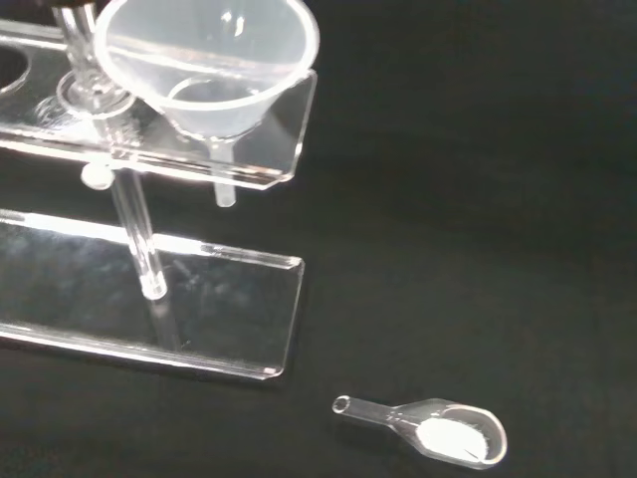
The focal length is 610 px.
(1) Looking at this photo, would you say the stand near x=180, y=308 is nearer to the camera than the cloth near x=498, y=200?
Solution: Yes.
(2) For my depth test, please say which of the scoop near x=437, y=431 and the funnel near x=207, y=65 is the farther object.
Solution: The scoop is the farther one.
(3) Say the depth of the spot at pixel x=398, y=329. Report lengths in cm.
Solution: About 42.8 centimetres from the camera.
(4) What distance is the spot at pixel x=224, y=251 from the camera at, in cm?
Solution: Looks like 45.6 centimetres.
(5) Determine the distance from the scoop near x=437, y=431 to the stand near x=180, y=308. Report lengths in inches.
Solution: It's about 7.5 inches.
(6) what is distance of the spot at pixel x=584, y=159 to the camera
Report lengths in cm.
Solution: Around 54.4 centimetres.
